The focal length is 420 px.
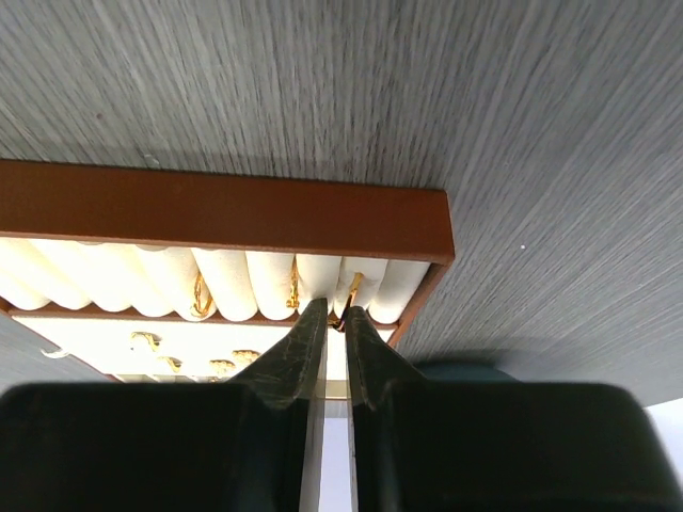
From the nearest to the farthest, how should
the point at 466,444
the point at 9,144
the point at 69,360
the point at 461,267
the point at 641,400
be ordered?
1. the point at 466,444
2. the point at 9,144
3. the point at 461,267
4. the point at 69,360
5. the point at 641,400

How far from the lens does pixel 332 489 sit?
525 millimetres

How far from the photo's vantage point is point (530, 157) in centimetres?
11.4

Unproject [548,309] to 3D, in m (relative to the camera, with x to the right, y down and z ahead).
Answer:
(0.103, 0.027, 0.209)

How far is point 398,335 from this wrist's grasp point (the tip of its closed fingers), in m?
0.039

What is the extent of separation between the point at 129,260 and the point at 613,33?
13.3 cm

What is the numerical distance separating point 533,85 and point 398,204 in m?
0.045

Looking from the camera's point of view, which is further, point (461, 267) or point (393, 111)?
point (461, 267)

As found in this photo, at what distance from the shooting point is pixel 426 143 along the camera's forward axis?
0.110 meters

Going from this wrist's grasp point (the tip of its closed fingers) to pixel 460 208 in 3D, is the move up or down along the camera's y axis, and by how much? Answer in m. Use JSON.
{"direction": "up", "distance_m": 0.033}

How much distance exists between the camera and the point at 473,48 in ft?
0.281

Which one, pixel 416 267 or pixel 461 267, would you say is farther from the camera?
pixel 461 267

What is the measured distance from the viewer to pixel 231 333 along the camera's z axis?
17.1 cm

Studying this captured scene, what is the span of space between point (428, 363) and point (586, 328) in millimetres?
104

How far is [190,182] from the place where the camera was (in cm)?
11.8

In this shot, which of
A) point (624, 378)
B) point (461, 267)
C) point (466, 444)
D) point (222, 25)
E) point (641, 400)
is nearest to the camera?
point (466, 444)

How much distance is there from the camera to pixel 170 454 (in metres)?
0.030

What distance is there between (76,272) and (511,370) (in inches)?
11.37

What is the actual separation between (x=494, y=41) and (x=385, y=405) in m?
0.076

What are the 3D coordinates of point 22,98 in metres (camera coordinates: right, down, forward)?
(-0.076, -0.037, 0.098)

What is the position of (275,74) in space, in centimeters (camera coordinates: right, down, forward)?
(-1.5, -4.0, 9.2)

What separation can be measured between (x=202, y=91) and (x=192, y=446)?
3.37 inches

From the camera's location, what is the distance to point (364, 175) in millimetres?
121

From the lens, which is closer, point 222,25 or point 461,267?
point 222,25

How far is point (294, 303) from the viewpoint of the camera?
145 millimetres

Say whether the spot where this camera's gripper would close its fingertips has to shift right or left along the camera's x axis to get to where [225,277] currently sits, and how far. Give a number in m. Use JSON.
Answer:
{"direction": "left", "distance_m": 0.034}

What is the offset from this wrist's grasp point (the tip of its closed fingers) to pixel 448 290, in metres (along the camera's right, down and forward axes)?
(0.051, -0.002, 0.040)
